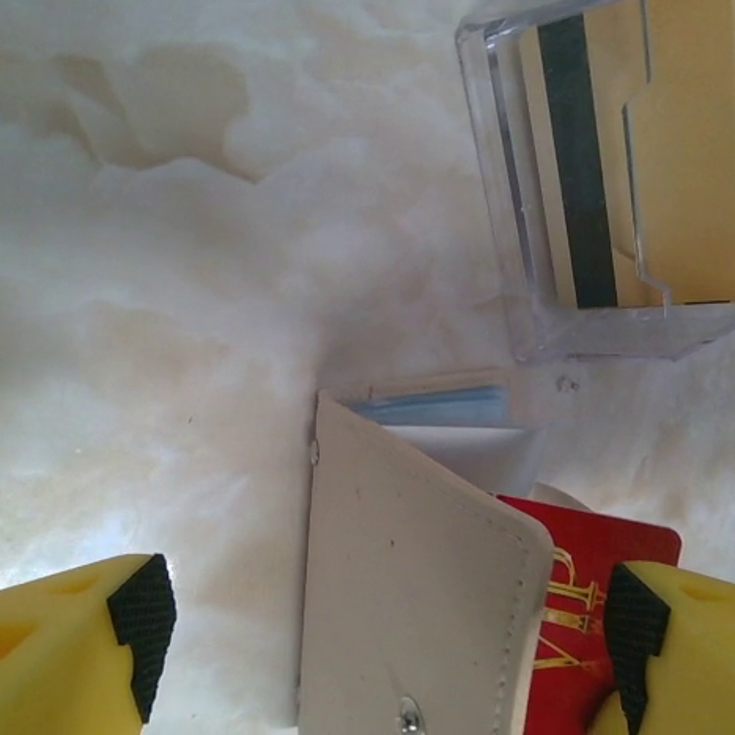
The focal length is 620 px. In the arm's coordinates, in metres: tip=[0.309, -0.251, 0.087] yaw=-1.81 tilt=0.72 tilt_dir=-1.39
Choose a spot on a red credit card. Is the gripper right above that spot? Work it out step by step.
Red credit card: pixel (572, 680)
Where the gripper would land: (201, 460)
Error right in the picture ~ 0.043 m
Error up in the picture ~ -0.034 m
Picture right, in the arm's axes = (cos(yaw), sin(yaw)) = (cos(-1.81), sin(-1.81)) = (-0.237, -0.972)
Picture up, in the arm's axes = (-sin(yaw), cos(yaw)) = (0.972, -0.237)
Move = error right * picture right + error up * picture up = 0.043 * (-0.237, -0.972) + (-0.034) * (0.972, -0.237) = (-0.043, -0.034) m
Goal = tip + move = (0.309, -0.251) + (-0.043, -0.034) = (0.266, -0.285) m
Distance to move = sqrt((-0.043)**2 + (-0.034)**2) = 0.055 m
Lined up (within 0.02 m)? 0.055 >= 0.02, so no
